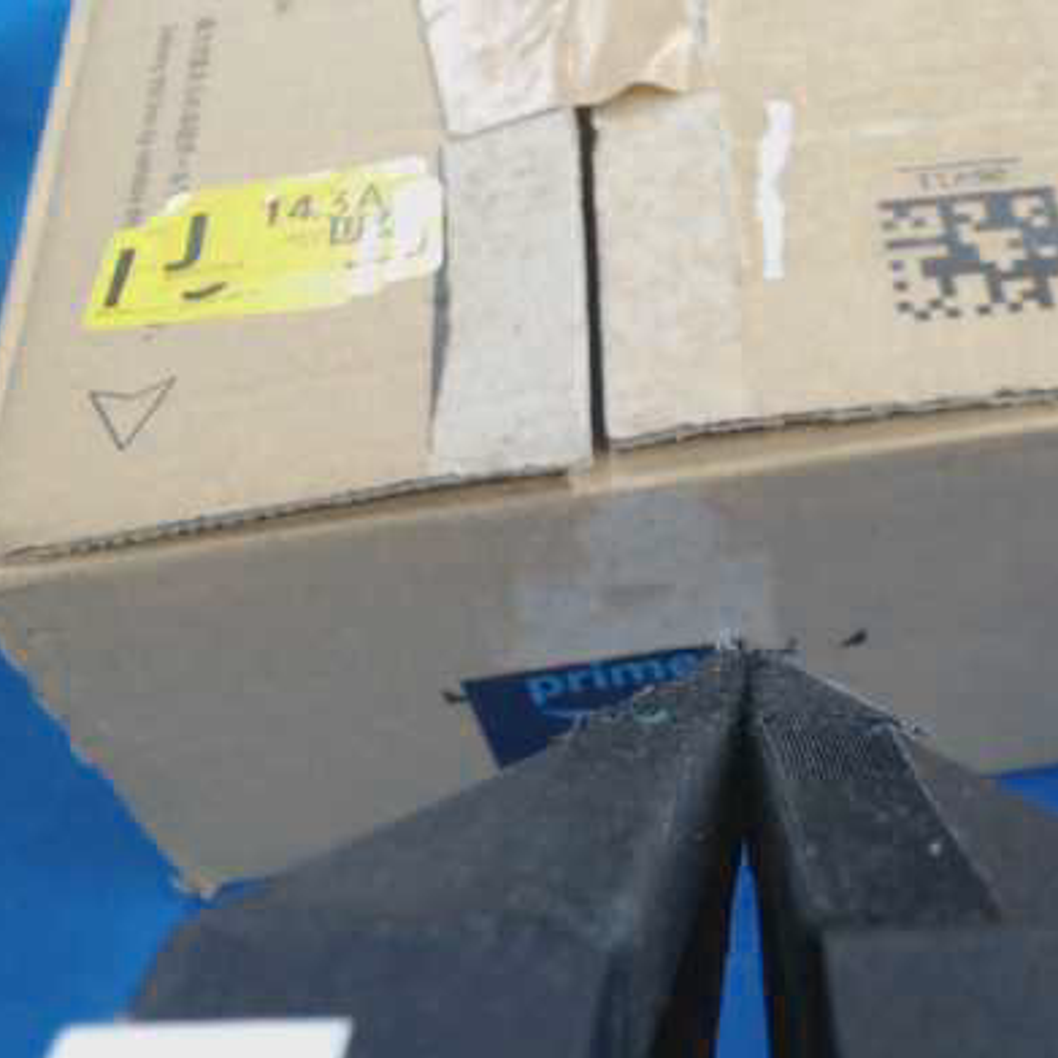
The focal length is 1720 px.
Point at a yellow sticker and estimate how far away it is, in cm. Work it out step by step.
Location: (315, 242)
Opposite edges: (99, 274), (442, 222)
Size in the image = √((442 - 99)² + (274 - 222)²) = 347 px
True size ≈ 5.9 cm
Distance from the camera = focal length · true size / size in the image = 1720 · 5.9 / 347 = 29.2 cm
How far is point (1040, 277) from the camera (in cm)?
27.7
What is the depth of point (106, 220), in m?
0.302
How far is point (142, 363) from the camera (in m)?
0.278
